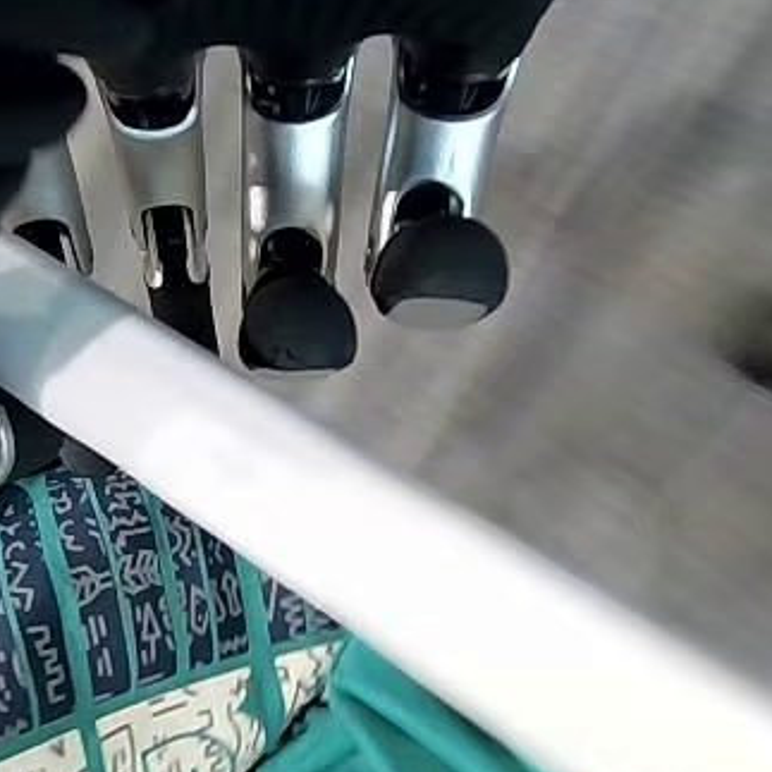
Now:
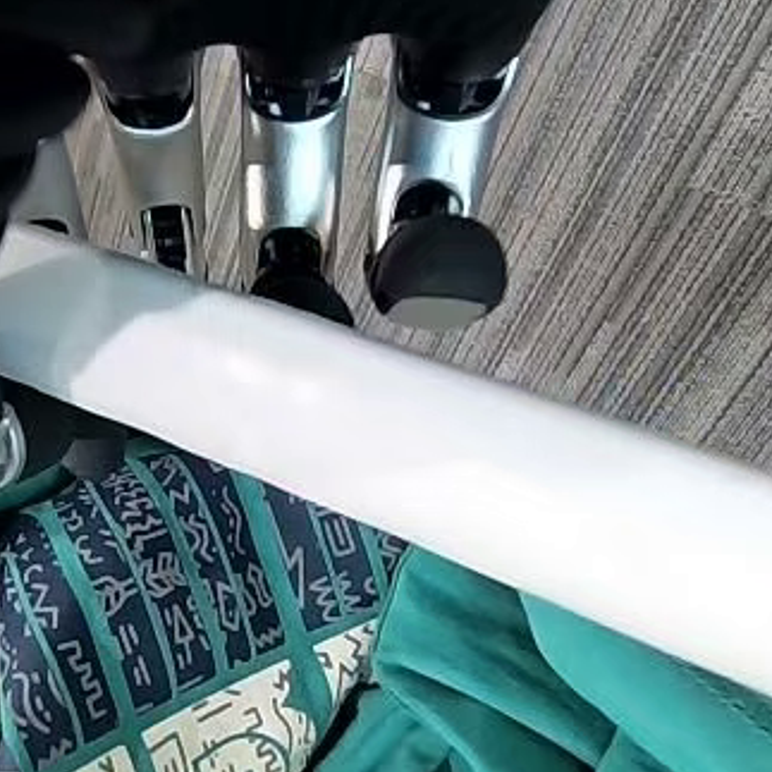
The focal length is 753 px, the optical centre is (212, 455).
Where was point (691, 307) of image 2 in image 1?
hidden
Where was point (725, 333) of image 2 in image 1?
hidden
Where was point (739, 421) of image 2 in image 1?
hidden
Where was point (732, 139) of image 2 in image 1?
hidden
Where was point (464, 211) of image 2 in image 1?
on the gripper
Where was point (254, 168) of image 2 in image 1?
on the gripper
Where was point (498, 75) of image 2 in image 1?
on the gripper
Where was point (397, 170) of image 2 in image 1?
on the gripper
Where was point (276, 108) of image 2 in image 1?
on the gripper
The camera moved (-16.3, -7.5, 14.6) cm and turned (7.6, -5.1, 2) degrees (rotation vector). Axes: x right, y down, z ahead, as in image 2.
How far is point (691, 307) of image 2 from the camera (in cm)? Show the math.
Same point in image 1: hidden, so can't triangulate
Depth by eye ≈ 67.2 cm
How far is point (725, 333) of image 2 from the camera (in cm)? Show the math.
Same point in image 1: hidden, so can't triangulate
Depth by eye ≈ 65.4 cm
